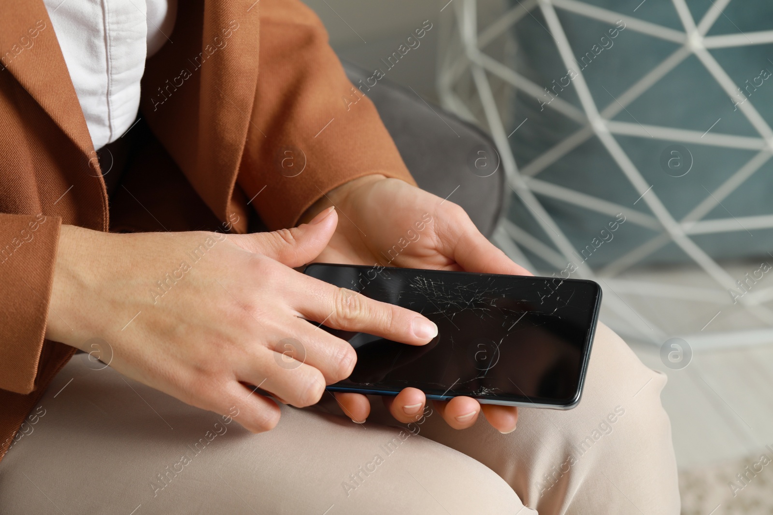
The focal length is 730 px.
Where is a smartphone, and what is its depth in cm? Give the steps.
Position in the image: (474, 335)
Opposite edges: (323, 326), (590, 344)
Size in pixels = √((590 − 323)² + (344 − 326)²) = 268 px
Physical size ≈ 14.3 cm
Distance = focal length × physical size ÷ size in pixels = 730 × 14.3 ÷ 268 = 39.0 cm
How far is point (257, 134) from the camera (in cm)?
47.7
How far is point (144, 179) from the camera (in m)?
0.489
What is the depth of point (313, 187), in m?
0.470
